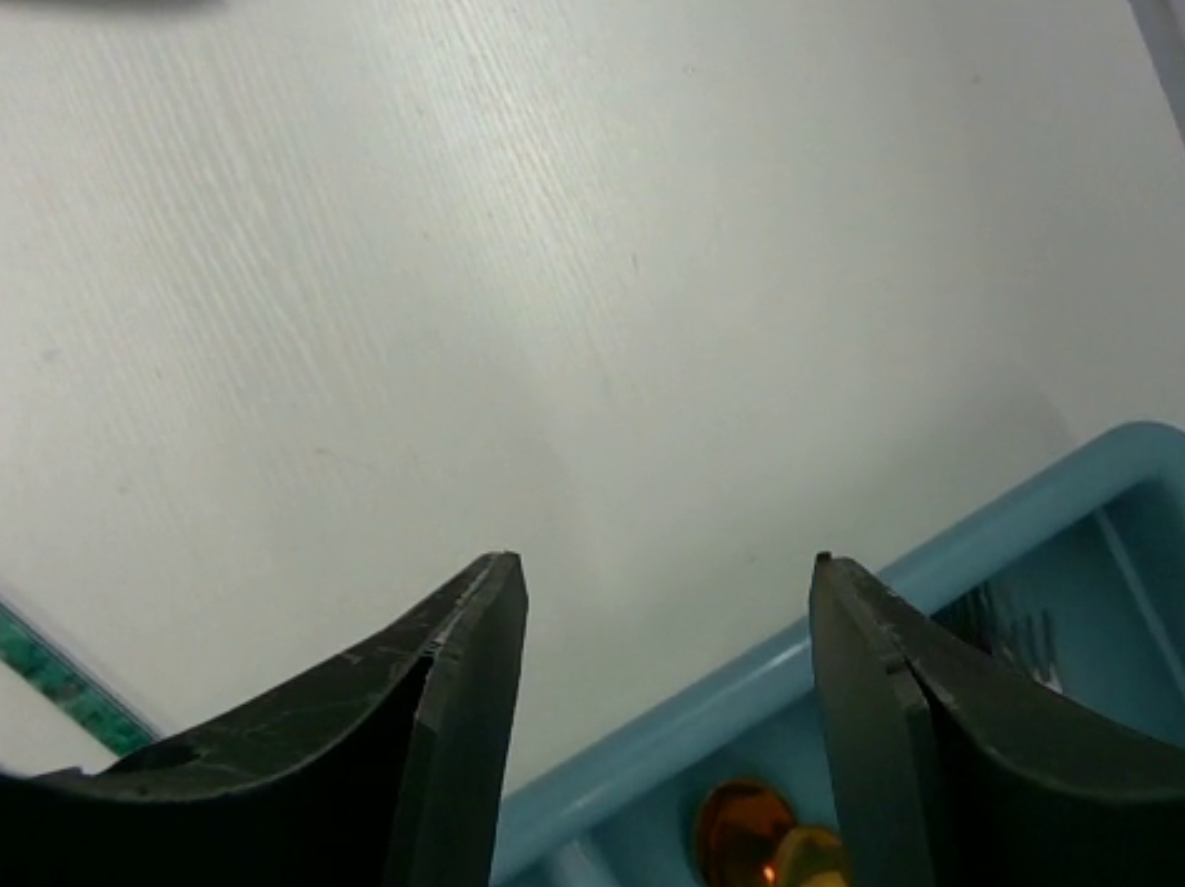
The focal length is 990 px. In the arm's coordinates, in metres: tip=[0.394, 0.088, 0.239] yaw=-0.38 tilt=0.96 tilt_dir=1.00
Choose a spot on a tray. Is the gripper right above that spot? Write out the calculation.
Tray: at (1048, 514)
Where the gripper would land: (515, 541)
Offset right in the image ≈ 0.165 m
Offset up in the image ≈ 0.010 m
Image right, in the arm's axes = (cos(yaw), sin(yaw)) = (cos(-0.38), sin(-0.38)) = (0.929, -0.371)
Image up, in the arm's axes = (-sin(yaw), cos(yaw)) = (0.371, 0.929)
Move = offset right × image right + offset up × image up = 0.165 × (0.929, -0.371) + 0.010 × (0.371, 0.929) = (0.157, -0.052) m
Target = tip + move = (0.394, 0.088) + (0.157, -0.052) = (0.551, 0.036) m
Distance to move = √(0.157² + (-0.052)²) = 0.165 m
Lined up (within 0.02 m)? 0.165 ≥ 0.02, so no
